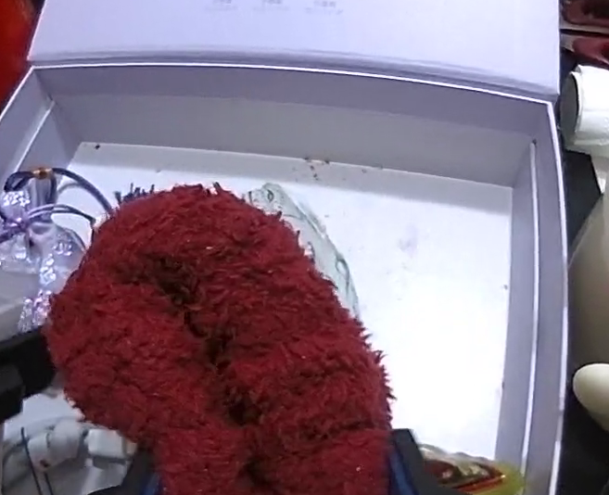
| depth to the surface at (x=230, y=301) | 4.6 inches |
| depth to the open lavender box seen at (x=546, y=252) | 7.0 inches |
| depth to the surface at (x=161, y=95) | 9.2 inches |
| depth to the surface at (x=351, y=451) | 4.3 inches |
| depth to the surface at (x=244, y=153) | 10.0 inches |
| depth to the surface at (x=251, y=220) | 4.9 inches |
